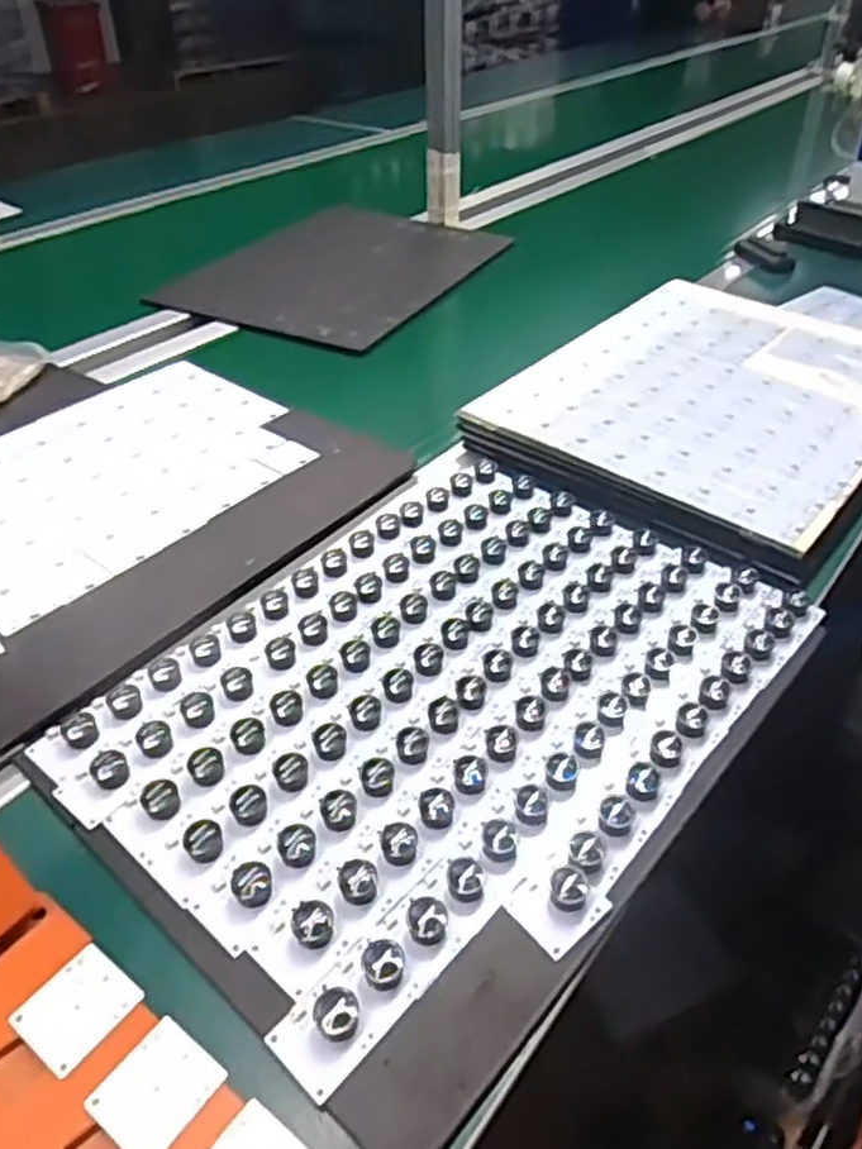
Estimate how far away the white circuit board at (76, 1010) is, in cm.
40.7
